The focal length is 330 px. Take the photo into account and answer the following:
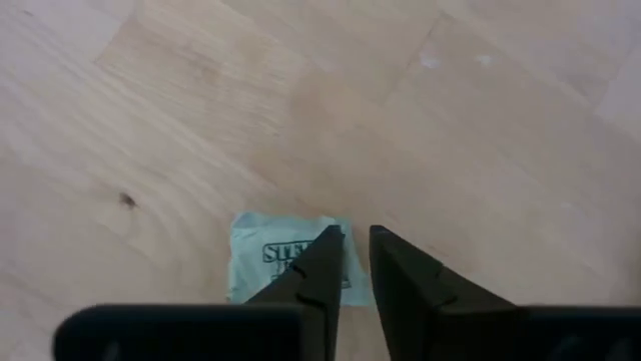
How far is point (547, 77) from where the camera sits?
0.434 feet

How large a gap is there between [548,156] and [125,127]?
0.554ft

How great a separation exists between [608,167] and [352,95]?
108 mm

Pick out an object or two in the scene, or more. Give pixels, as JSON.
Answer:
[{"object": "stevia packet", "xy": [285, 260]}]

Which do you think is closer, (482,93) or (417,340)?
(417,340)

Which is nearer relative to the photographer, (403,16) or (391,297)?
(391,297)

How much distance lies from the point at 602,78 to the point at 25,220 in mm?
237

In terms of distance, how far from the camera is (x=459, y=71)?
13.1 cm

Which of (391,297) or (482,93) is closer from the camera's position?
(391,297)

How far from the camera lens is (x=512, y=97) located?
131 millimetres

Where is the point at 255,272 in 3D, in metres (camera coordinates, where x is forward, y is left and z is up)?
(0.110, 0.022, -0.031)

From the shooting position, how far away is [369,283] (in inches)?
4.57

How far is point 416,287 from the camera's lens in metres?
0.07

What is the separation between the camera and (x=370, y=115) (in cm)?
12.9

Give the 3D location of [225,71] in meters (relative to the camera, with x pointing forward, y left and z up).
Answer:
(0.128, 0.038, 0.044)

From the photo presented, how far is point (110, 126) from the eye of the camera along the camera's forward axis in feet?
0.41

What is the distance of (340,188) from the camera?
12.7cm

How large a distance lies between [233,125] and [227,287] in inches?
2.38
